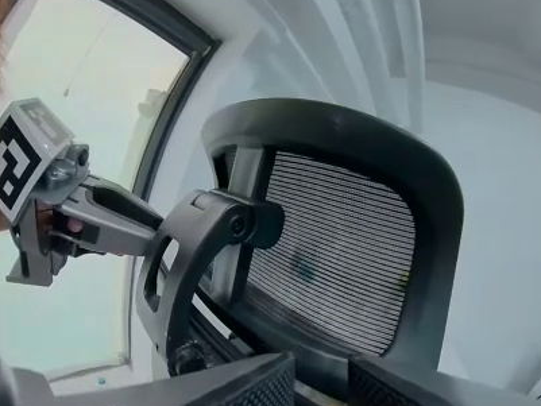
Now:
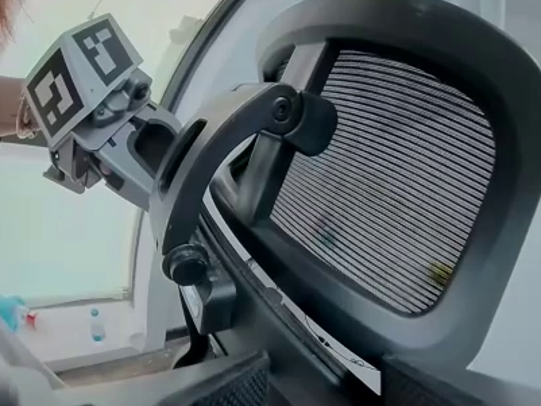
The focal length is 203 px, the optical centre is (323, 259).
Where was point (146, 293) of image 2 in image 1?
[149, 361]
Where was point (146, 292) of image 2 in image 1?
[147, 356]
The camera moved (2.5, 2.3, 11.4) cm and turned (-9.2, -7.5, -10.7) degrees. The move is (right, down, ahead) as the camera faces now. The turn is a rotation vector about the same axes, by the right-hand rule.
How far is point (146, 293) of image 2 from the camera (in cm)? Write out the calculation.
In image 1: (149, 361)
Lens distortion: too large to triangulate
Depth by eye ≈ 66.2 cm
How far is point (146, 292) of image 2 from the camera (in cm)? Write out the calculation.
In image 1: (147, 356)
Lens distortion: too large to triangulate
Depth by eye ≈ 66.3 cm
